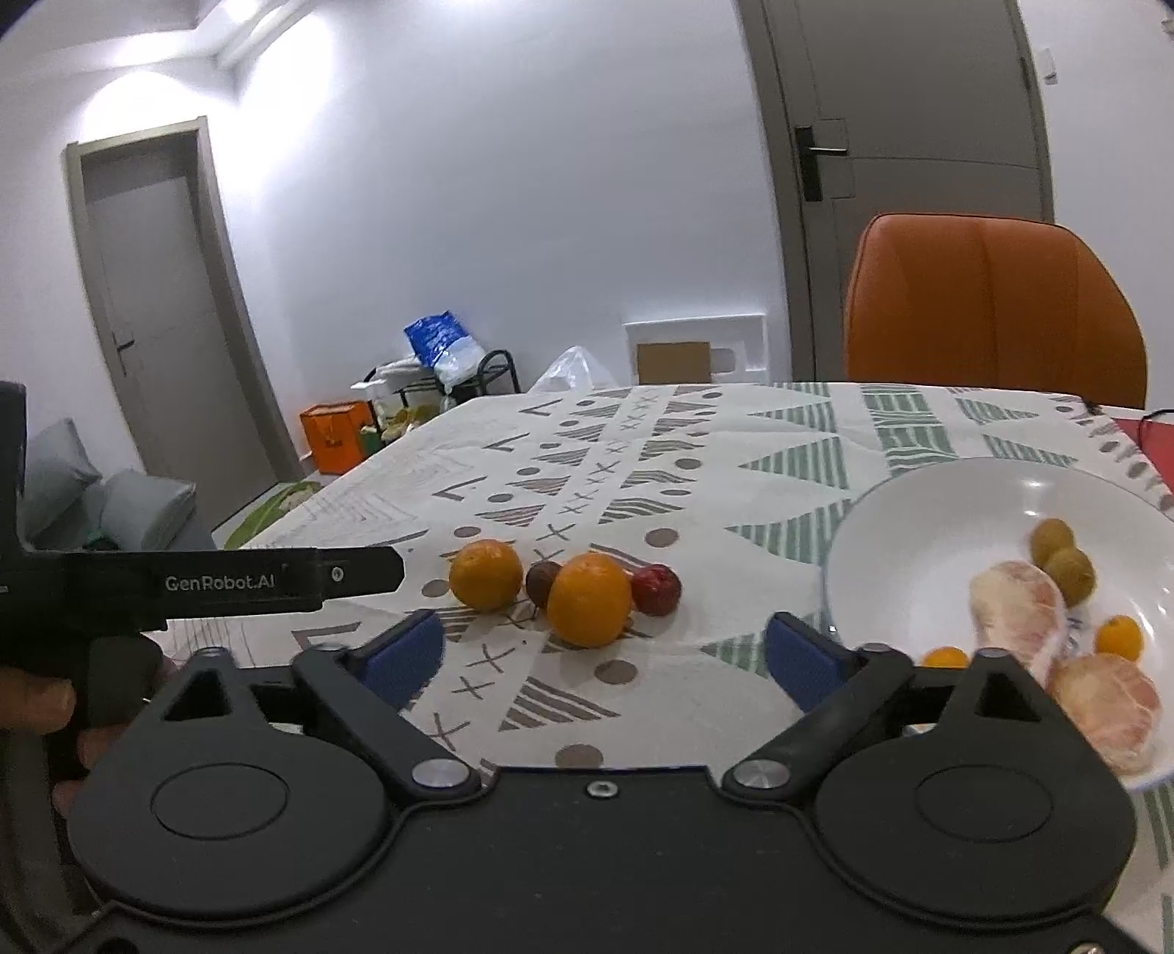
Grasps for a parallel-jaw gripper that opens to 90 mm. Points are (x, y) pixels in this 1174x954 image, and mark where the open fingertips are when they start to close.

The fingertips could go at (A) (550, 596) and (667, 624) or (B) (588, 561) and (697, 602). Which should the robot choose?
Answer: A

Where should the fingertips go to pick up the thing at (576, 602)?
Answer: [[541, 610], [655, 627]]

